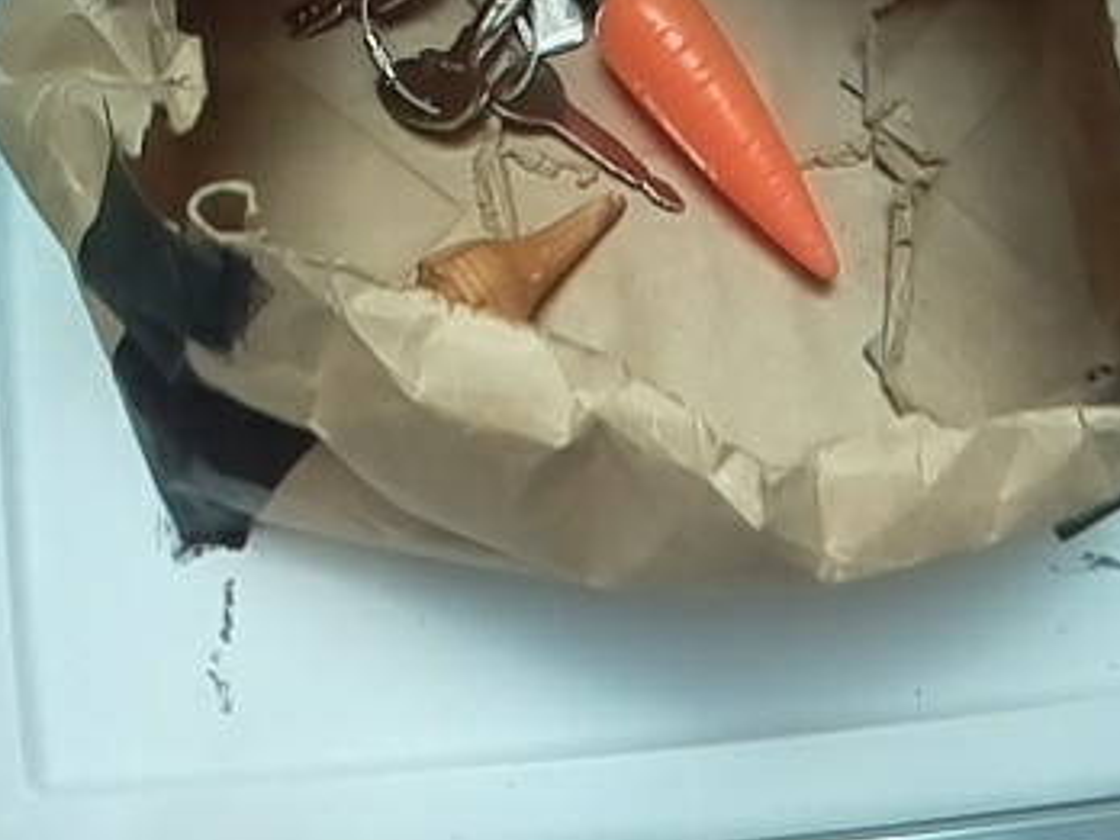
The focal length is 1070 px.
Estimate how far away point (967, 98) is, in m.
0.288
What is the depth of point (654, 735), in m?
0.285
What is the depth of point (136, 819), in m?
0.285
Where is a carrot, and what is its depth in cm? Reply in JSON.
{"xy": [671, 56], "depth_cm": 27.4}
